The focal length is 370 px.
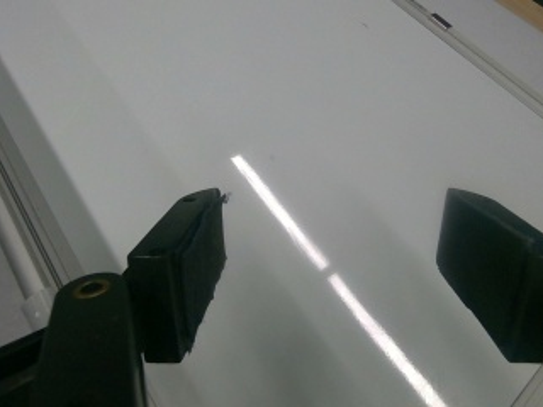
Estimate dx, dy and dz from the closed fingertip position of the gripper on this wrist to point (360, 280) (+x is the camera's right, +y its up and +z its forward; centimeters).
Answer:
(2.1, -2.5, 4.7)

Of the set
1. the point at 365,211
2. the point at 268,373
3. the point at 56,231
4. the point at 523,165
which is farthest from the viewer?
the point at 523,165

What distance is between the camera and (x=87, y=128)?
184 millimetres

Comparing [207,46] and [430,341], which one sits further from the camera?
[207,46]

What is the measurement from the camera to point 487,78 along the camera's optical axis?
244mm

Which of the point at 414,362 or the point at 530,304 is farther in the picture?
the point at 414,362

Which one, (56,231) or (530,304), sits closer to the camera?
(530,304)

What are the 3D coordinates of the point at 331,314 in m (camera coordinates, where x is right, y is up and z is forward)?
(0.025, -0.046, 0.149)

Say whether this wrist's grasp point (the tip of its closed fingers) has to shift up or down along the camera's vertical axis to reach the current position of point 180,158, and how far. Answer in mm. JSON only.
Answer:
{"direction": "up", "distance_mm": 30}

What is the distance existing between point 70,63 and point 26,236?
103 mm

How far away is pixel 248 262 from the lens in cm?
15.7

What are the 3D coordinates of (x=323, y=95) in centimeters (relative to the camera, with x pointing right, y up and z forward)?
(3.1, 6.4, 21.6)

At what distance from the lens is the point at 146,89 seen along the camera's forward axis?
0.202 m

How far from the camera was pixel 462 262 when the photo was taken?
0.092 m

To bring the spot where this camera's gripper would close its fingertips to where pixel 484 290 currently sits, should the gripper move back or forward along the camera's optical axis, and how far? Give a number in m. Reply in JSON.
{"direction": "back", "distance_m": 0.028}

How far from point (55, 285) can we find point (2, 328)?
0.021m

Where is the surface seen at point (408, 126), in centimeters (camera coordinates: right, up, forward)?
(8.1, 4.5, 21.1)

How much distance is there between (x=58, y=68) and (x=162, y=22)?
0.068 meters

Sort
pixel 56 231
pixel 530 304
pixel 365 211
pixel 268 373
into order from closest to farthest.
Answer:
pixel 530 304 < pixel 268 373 < pixel 56 231 < pixel 365 211

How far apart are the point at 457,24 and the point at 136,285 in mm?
324

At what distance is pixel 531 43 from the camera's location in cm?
28.9

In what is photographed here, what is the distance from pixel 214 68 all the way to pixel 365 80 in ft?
0.304

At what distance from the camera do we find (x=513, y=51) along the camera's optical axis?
278 millimetres

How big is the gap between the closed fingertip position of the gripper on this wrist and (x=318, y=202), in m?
0.066

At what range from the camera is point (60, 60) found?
206 mm

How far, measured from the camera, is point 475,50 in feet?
0.853

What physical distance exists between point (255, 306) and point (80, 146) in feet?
0.362
